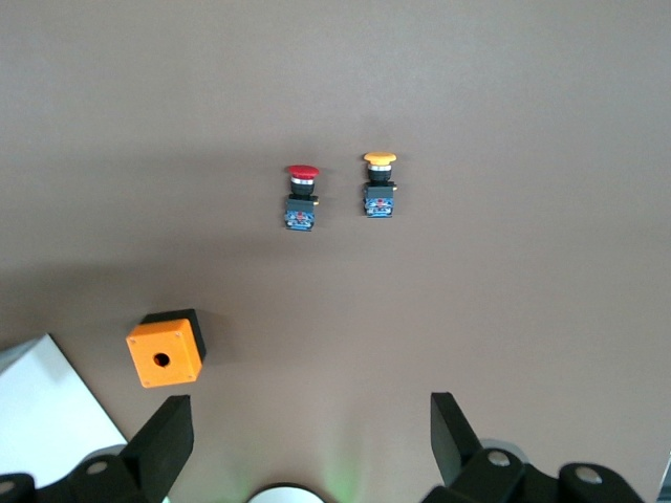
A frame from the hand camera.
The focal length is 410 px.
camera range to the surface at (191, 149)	50 cm
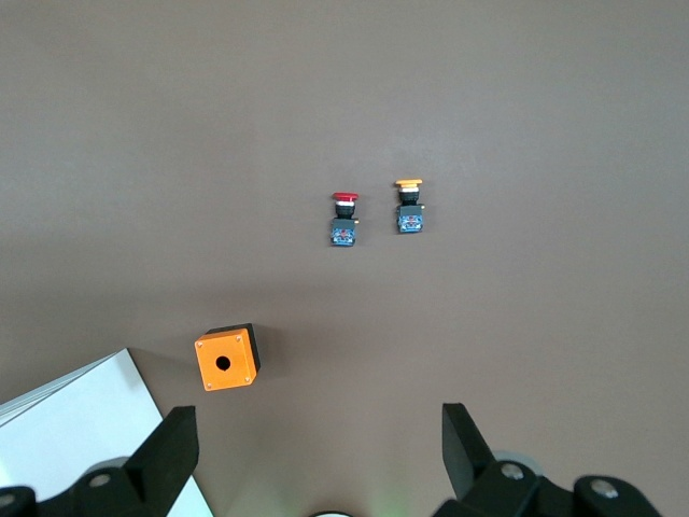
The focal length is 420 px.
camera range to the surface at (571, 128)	61 cm
